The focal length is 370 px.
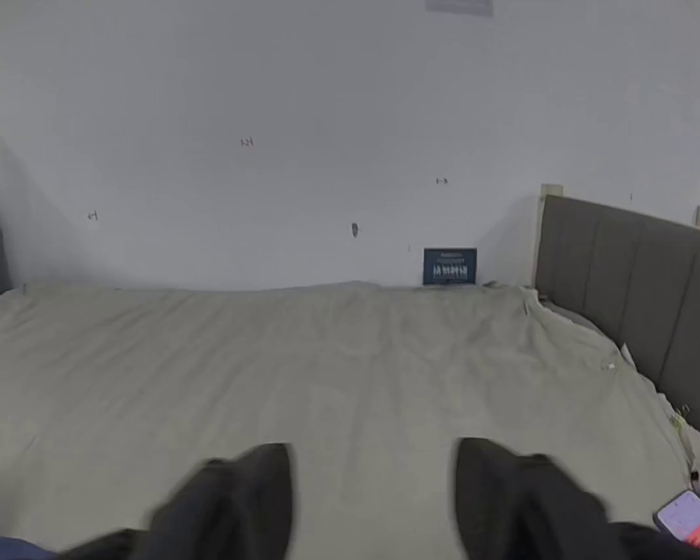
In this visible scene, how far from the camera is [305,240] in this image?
3.875 feet

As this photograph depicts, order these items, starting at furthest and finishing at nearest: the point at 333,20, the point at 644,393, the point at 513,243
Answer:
the point at 513,243 > the point at 333,20 > the point at 644,393

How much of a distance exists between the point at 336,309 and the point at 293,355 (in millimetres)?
261

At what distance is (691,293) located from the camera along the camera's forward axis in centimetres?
41.9

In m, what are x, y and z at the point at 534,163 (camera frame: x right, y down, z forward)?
(0.594, -0.382, 1.074)

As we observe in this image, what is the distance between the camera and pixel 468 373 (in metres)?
0.635

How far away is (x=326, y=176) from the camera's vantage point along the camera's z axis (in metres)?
1.122

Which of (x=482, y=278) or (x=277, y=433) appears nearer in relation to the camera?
(x=277, y=433)

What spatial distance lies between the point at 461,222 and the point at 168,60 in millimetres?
1123

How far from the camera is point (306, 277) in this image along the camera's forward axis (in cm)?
121.3

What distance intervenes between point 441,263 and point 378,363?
59.2 cm

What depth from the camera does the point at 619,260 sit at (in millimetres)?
628

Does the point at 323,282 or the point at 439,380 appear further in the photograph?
the point at 323,282

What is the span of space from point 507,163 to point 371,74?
0.513m

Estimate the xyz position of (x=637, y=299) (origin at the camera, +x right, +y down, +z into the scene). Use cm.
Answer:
(54.1, 3.7, 56.2)

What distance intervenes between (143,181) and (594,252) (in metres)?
1.368

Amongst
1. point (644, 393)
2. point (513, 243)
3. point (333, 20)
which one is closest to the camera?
point (644, 393)

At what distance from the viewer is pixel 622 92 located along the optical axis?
0.968 metres

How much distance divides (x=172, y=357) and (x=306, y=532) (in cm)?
49.7

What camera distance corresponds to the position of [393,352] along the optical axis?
73.1 centimetres

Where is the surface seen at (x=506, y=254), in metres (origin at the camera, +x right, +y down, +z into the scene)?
(0.521, -0.088, 1.166)

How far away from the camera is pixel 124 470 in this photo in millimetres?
410

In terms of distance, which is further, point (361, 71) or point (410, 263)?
point (410, 263)
